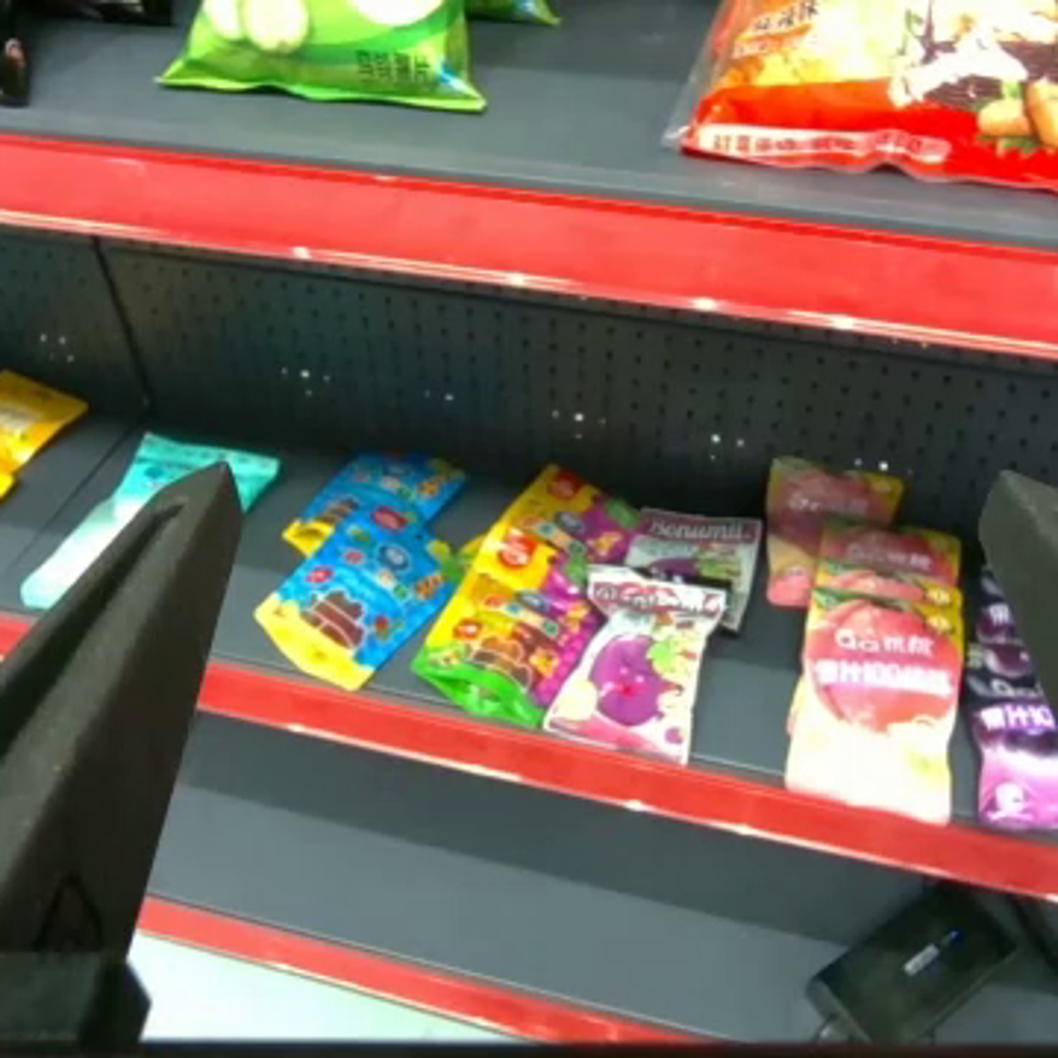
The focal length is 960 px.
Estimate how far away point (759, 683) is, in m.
0.713
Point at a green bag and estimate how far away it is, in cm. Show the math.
Location: (327, 48)
Endpoints: (183, 55), (465, 55)
Apparent size = 465 − 183 = 282 px
True size ≈ 14.2 cm
Distance = focal length × true size ÷ apparent size = 960 × 14.2 ÷ 282 = 48.3 cm
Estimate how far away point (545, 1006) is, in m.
0.897
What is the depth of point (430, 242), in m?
0.414
